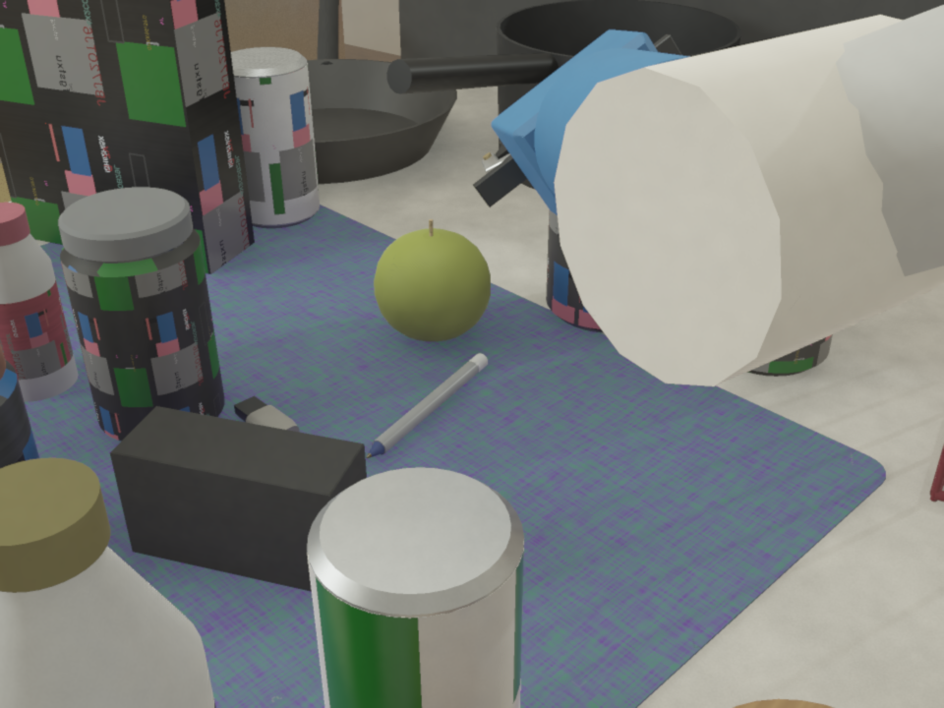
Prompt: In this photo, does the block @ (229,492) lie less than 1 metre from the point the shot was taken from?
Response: Yes

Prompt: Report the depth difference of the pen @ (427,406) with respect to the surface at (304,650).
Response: 0.141 metres

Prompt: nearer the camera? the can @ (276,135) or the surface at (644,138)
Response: The surface at (644,138)

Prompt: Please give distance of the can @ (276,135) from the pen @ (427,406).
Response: 0.286 metres

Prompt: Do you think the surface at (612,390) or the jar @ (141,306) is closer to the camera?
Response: The jar @ (141,306)

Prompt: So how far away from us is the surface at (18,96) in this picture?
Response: 0.721 metres

